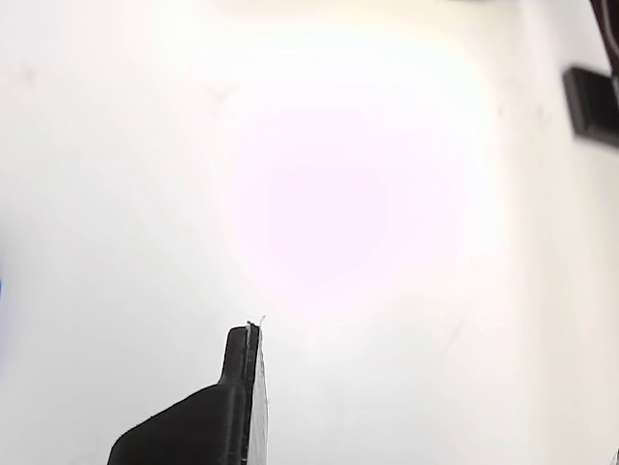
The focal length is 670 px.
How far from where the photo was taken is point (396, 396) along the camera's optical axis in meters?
0.316

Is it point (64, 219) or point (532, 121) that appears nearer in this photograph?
point (64, 219)

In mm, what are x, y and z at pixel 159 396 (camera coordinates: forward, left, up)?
(286, 76, -73)

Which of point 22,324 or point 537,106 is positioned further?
point 537,106

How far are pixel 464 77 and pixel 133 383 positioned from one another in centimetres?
27.0

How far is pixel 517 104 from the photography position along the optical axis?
409mm

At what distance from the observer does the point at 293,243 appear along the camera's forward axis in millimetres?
333

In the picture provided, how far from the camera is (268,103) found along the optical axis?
35.9 cm

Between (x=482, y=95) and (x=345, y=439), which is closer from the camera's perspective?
(x=345, y=439)

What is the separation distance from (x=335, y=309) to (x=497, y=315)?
3.58 inches

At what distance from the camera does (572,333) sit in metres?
0.357

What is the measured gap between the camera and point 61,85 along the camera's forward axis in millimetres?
330

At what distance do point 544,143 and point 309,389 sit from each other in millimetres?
220

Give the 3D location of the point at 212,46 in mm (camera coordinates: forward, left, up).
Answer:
(363, 66, 107)

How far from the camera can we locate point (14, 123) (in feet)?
1.035

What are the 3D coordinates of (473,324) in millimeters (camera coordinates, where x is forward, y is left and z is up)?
(342, -77, -47)

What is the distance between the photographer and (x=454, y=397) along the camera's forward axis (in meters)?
0.324

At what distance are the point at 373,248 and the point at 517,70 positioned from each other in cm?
17.6

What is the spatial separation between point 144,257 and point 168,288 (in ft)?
0.064

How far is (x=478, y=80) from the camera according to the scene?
407mm

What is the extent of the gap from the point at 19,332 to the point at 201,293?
9.3cm
